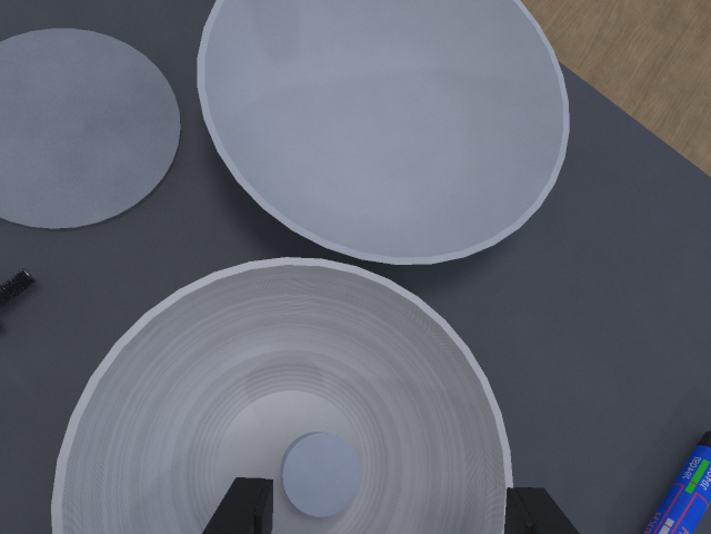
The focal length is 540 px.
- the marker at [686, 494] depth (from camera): 25.0 cm
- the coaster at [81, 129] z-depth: 25.3 cm
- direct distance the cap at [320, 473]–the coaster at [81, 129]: 19.0 cm
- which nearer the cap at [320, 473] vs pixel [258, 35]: The cap at [320, 473]
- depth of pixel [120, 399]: 19.7 cm
